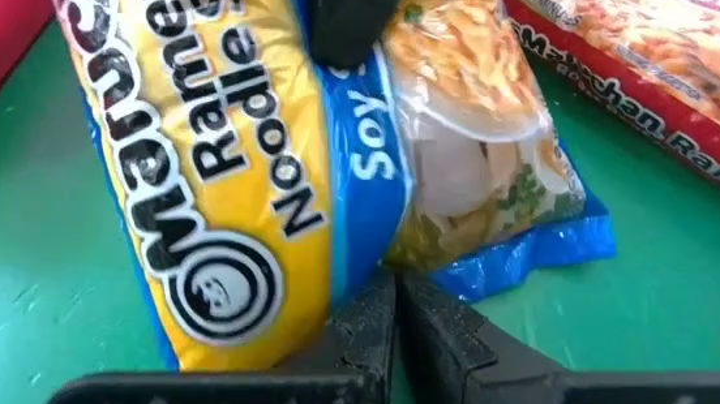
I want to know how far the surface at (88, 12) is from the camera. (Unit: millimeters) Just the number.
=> 82
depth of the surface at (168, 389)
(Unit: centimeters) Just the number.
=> 3.5
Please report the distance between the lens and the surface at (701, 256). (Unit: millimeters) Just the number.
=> 118
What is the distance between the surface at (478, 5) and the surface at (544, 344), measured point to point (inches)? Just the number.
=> 3.4
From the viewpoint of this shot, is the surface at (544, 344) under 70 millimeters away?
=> No.
